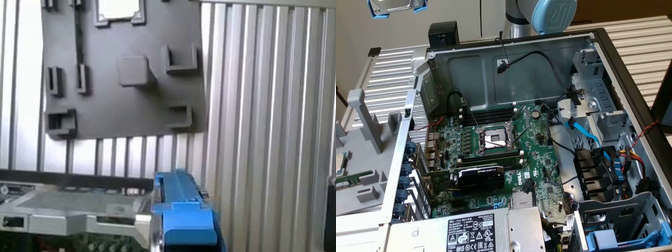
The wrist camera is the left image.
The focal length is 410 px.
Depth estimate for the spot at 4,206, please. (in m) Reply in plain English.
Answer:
Seen from the camera, the spot at 4,206 lies at a depth of 0.389 m.
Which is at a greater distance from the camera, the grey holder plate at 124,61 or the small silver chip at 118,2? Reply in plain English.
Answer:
Of the grey holder plate at 124,61 and the small silver chip at 118,2, the one farther from the camera is the small silver chip.
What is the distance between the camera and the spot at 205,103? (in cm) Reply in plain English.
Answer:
The z-distance from the camera to the spot at 205,103 is 53.2 cm.
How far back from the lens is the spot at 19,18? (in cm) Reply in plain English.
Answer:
The camera sees the spot at 19,18 at a depth of 53.6 cm.
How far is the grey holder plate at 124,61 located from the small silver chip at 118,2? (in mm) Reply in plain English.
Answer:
The estimated distance from the small silver chip at 118,2 to the grey holder plate at 124,61 is 155 mm.
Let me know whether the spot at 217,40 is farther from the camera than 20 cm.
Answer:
yep
